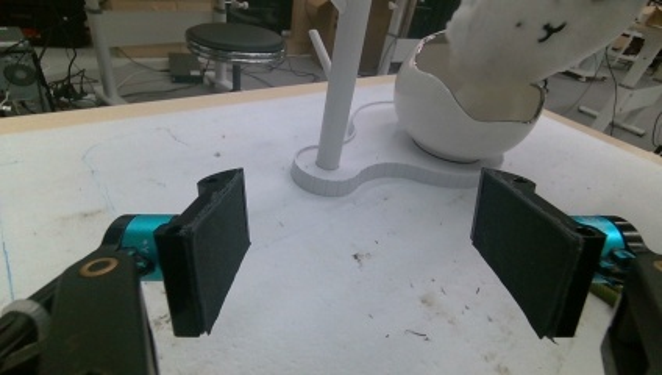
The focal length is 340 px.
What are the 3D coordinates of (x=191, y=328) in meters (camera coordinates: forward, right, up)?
(0.074, -0.031, -0.031)

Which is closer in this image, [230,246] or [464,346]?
[230,246]

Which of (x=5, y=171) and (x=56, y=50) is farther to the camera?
(x=56, y=50)

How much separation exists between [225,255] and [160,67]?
2395 millimetres

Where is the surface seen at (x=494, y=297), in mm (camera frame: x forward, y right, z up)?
(218, 105, -71)

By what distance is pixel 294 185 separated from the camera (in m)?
0.280

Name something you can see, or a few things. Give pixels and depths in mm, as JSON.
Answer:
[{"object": "bowl", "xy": [455, 127], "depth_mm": 287}, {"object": "pouch", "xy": [533, 38], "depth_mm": 258}]

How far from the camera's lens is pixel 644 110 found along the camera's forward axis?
95.78 inches

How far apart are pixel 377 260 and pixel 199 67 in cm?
214.3

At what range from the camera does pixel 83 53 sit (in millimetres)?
2048

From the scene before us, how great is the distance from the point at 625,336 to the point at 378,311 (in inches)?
5.45

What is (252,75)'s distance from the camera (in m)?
2.230

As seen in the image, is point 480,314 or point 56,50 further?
point 56,50

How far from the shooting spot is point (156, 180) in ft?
0.839

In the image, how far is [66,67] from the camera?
182.4 centimetres

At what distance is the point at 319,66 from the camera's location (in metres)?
2.642

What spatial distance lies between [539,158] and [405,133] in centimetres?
17.9

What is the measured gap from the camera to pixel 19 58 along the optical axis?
1175 mm
